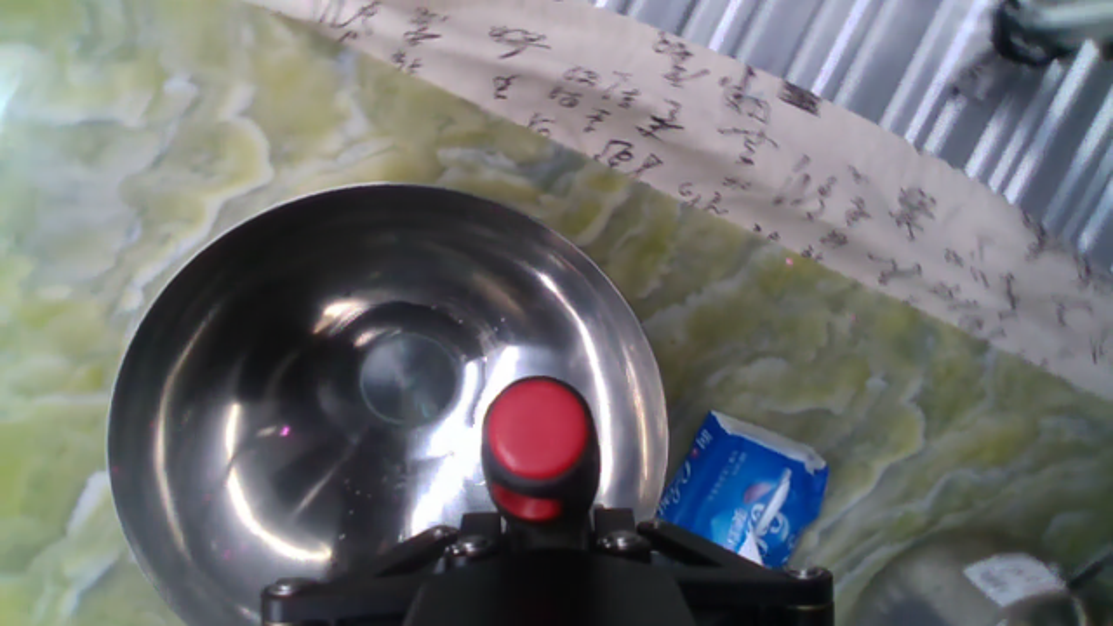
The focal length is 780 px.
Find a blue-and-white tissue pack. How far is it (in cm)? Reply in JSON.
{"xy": [743, 494], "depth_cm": 54.8}
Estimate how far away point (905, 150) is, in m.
0.559
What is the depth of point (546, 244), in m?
0.400
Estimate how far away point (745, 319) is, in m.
0.562
